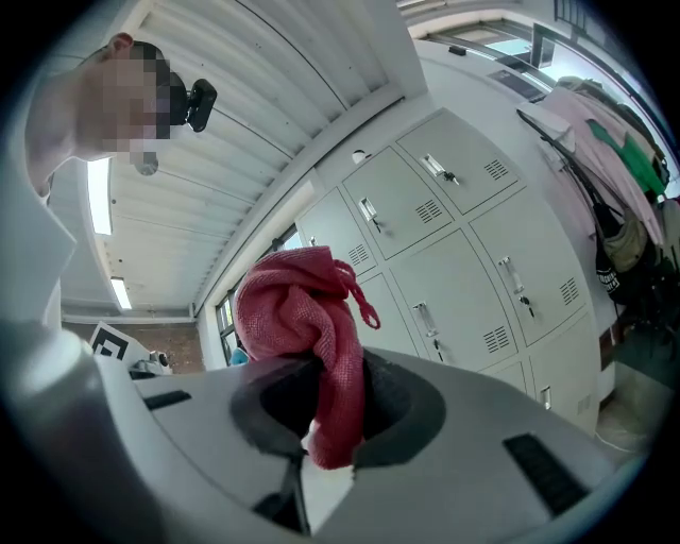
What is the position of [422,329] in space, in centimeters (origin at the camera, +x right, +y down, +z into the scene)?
(26.4, 19.2, 45.7)

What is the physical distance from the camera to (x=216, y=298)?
2.88m

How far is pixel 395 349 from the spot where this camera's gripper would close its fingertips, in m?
0.49

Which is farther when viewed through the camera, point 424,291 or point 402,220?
point 402,220

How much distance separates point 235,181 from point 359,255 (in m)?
1.67

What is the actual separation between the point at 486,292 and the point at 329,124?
70.37 inches

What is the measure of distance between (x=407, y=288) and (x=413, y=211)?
10.39 inches

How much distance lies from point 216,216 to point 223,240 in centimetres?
49.9

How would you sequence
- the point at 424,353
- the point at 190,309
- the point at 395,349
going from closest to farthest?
the point at 424,353 → the point at 395,349 → the point at 190,309

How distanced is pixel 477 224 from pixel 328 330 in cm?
55.6

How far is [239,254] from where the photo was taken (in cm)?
206.9

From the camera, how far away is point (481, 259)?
1.252 ft

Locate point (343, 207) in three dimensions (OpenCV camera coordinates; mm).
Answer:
(22, -267, 672)

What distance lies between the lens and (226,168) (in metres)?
1.24

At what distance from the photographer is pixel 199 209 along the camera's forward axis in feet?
4.77

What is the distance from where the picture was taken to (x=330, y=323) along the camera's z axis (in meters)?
0.09

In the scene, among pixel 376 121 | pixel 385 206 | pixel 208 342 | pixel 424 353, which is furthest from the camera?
pixel 208 342

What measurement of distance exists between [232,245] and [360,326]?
221.2 cm

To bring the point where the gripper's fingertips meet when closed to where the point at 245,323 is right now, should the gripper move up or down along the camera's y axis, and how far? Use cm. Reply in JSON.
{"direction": "up", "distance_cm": 2.2}

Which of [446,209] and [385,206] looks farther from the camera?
[385,206]

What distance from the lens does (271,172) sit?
1509 mm

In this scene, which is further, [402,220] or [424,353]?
[402,220]

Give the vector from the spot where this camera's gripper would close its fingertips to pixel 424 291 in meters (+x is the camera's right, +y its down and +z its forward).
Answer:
(0.278, 0.018, 0.363)

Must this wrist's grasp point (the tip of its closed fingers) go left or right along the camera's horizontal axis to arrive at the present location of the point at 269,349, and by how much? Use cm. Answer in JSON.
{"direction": "left", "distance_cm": 3.3}

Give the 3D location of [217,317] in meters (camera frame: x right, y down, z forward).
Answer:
(-2.823, 1.119, 3.136)

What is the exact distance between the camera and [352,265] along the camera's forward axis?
623mm

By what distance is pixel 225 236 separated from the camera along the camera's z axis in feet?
6.58
